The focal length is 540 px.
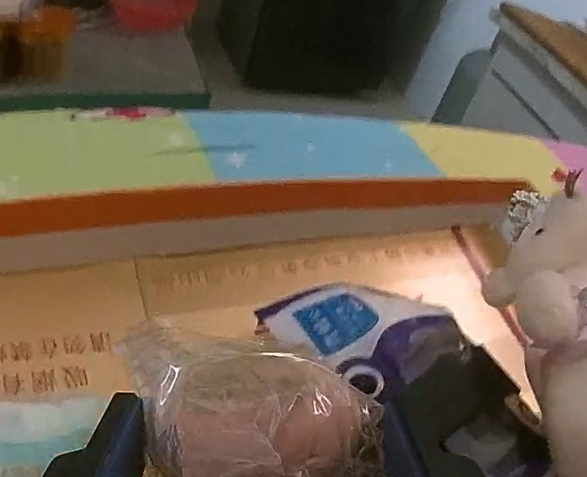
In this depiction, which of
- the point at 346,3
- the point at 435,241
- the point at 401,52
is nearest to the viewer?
the point at 435,241

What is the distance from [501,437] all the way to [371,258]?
107 mm

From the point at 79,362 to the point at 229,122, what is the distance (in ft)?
0.526

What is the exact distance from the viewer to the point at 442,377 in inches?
5.62

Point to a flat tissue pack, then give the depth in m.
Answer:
(0, 457), 0.104 m

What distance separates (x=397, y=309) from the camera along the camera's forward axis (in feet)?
0.543

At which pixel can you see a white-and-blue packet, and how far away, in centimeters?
(332, 321), 16.2 centimeters

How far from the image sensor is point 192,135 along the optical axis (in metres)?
0.261

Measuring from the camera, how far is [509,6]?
0.965m

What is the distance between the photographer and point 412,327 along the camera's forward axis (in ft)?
0.519

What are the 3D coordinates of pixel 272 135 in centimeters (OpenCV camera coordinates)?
(-1.1, -5.4, 27.9)

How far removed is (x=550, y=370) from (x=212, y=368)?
94 mm

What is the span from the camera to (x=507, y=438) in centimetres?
12.9

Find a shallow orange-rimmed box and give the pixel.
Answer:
[140, 216]

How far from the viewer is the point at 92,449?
9.0 cm

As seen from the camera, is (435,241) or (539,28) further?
(539,28)

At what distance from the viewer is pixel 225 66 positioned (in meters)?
1.966

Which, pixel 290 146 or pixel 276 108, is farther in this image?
pixel 276 108

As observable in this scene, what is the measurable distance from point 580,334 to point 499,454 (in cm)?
4.0

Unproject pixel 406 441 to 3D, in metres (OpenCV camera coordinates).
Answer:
(0.022, 0.039, 0.098)

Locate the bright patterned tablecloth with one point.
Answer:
[35, 150]
